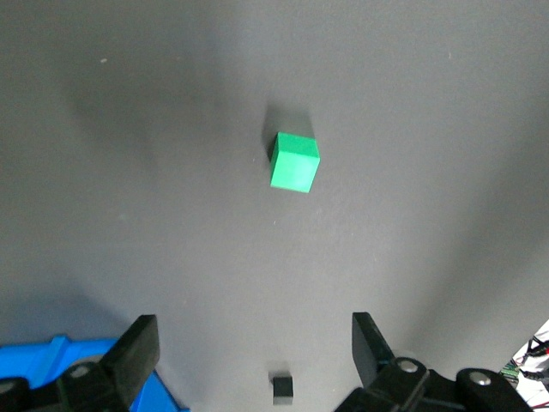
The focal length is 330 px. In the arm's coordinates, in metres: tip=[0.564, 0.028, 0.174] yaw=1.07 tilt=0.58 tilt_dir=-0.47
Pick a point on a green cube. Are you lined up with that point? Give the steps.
Green cube: pixel (296, 156)
Spot straight below the gripper: (259, 156)
Gap right in the picture ~ 0.032 m
Gap up in the picture ~ 0.017 m
Picture right, in the arm's axes = (cos(yaw), sin(yaw)) = (cos(1.07), sin(1.07)) = (0.480, 0.877)
Picture up, in the arm's axes = (-sin(yaw), cos(yaw)) = (-0.877, 0.480)
Move = gap right * picture right + gap up * picture up = 0.032 * (0.480, 0.877) + 0.017 * (-0.877, 0.480) = (0.000, 0.036) m
Target = tip + move = (0.564, 0.028) + (0.000, 0.036) = (0.564, 0.064) m
Distance to move = sqrt(0.000**2 + 0.036**2) = 0.036 m
Lined up (within 0.02 m)? 0.036 >= 0.02, so no
